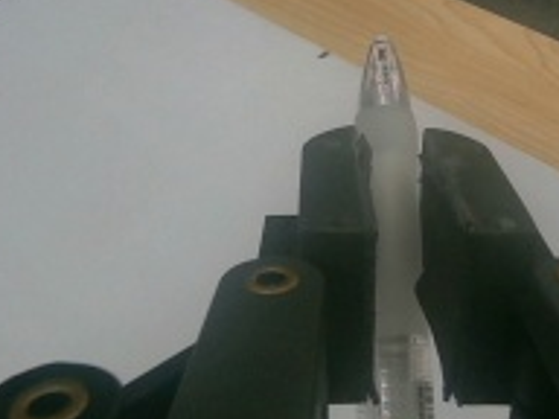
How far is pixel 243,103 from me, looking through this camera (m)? Roughly 0.328 m from the viewpoint.
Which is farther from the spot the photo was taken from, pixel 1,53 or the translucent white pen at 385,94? Pixel 1,53 is deeper.
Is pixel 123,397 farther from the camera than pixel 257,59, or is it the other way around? Pixel 257,59 is the more distant one.
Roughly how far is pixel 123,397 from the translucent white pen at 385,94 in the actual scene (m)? About 0.062 m, straight-line.
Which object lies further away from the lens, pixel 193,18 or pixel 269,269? Farther: pixel 193,18
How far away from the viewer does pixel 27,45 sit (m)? Roughly 0.382 m.
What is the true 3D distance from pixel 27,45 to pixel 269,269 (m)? They're about 0.352 m apart.
